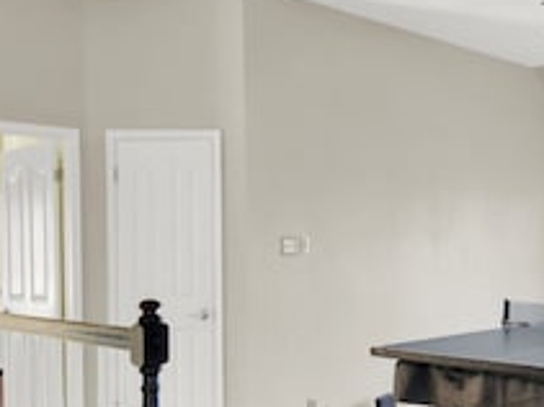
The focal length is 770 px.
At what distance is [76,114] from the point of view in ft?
16.5

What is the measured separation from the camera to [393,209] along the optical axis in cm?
575

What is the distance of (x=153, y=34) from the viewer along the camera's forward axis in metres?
5.05

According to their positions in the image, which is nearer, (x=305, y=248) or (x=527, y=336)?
(x=527, y=336)

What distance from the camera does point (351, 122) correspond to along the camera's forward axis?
5518mm

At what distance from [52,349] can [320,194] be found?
288 centimetres

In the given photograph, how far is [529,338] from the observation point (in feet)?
12.5

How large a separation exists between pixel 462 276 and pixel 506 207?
3.01ft

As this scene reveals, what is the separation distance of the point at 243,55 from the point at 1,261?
2325 mm

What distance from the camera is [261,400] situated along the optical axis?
4896 millimetres

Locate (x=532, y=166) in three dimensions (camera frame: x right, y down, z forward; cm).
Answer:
(247, -36, 699)

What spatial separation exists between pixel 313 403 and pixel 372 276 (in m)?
1.05

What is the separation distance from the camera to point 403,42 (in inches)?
233

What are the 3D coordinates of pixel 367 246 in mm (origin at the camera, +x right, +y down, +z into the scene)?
(715, 313, 5556)

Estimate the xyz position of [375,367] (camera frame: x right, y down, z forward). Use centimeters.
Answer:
(77, 121, 555)

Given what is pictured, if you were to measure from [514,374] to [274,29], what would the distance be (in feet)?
9.57

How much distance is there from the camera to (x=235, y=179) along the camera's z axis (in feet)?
16.1

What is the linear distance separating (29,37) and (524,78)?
167 inches

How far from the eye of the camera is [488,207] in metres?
6.54

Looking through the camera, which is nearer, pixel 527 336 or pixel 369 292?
pixel 527 336
